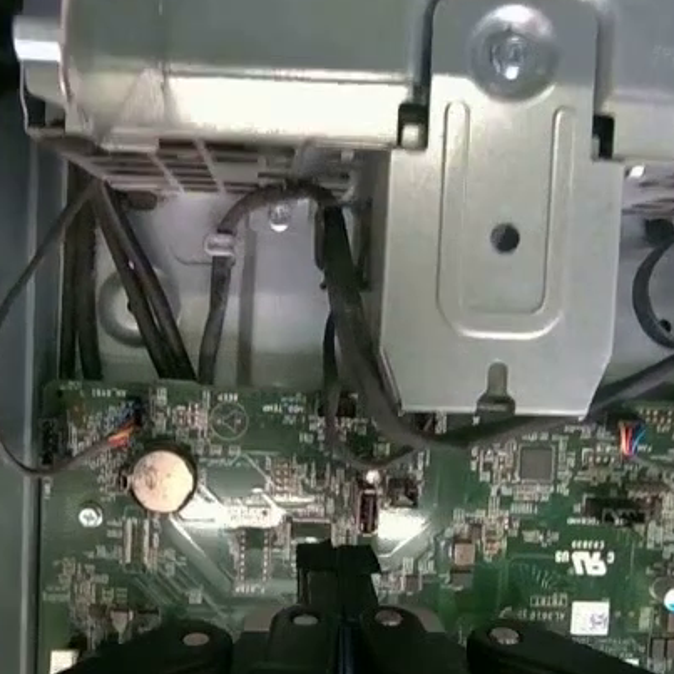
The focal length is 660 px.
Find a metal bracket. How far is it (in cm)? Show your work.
Position in the image: (500, 224)
Edge pixels: (382, 186), (621, 201)
Size in the image = √((621 − 382)² + (201 − 186)²) = 239 px
Actual size ≈ 4.9 cm
Distance = focal length × actual size / size in the image = 660 × 4.9 / 239 = 13.5 cm
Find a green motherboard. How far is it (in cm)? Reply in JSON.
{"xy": [544, 527], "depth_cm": 22.3}
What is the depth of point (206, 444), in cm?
21.7
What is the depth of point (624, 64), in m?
0.13
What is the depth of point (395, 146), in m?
0.14
